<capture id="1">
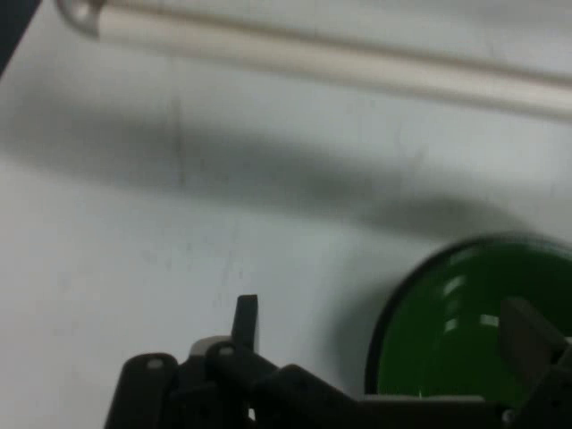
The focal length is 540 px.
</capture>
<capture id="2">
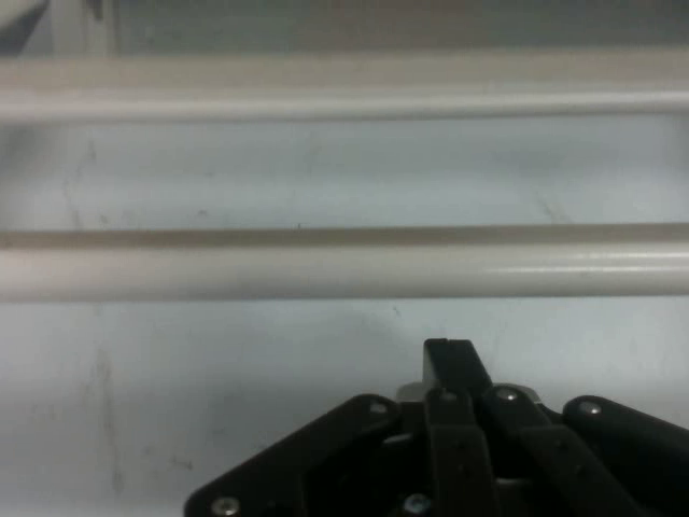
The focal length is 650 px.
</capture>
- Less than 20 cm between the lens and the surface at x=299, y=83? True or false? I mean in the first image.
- false
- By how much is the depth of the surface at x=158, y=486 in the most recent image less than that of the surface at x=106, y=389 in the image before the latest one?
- 5.9 cm
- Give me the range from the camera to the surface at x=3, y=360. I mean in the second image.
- 26.4 cm
